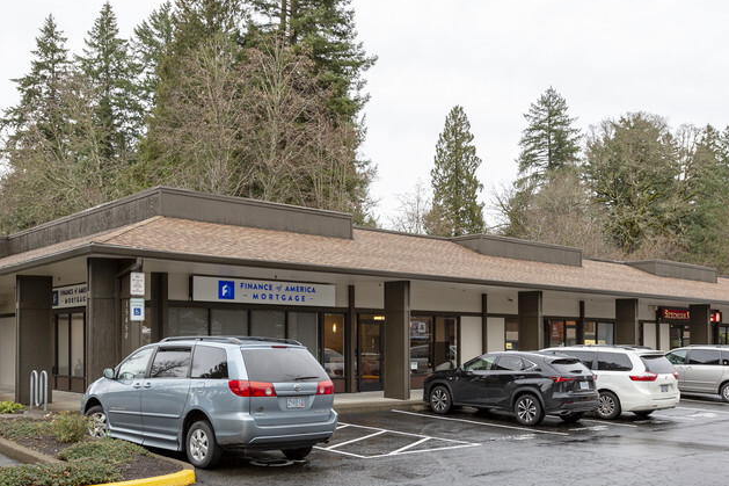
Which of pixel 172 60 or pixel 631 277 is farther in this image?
pixel 172 60

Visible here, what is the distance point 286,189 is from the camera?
3700 centimetres

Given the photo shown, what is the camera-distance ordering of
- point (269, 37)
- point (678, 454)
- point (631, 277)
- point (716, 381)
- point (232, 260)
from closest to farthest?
1. point (678, 454)
2. point (232, 260)
3. point (716, 381)
4. point (631, 277)
5. point (269, 37)

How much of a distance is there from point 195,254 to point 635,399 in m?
10.5

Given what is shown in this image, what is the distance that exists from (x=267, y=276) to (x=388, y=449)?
8.22m

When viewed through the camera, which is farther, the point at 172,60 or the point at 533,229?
the point at 533,229

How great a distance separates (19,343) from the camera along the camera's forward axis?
1840cm

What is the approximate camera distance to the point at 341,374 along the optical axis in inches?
876

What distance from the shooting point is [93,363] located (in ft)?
47.8

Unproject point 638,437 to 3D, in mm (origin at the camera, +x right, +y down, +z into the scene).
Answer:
(5345, 3806, 14434)

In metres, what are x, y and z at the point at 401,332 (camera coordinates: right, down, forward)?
(1.01, 2.42, 20.15)

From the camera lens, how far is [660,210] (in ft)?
181

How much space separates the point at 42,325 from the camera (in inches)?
744

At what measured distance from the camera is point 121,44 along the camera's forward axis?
57.1m

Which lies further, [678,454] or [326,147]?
[326,147]

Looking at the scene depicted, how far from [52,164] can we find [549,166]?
4789 cm

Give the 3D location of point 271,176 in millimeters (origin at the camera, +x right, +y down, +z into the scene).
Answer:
(-4314, -3059, 34856)

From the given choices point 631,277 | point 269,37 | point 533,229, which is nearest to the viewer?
point 631,277

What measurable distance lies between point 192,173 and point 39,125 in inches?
546

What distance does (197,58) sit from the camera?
35.7m

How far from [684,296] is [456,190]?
2952 cm

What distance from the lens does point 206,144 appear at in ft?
113

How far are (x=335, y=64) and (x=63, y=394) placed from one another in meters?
26.8
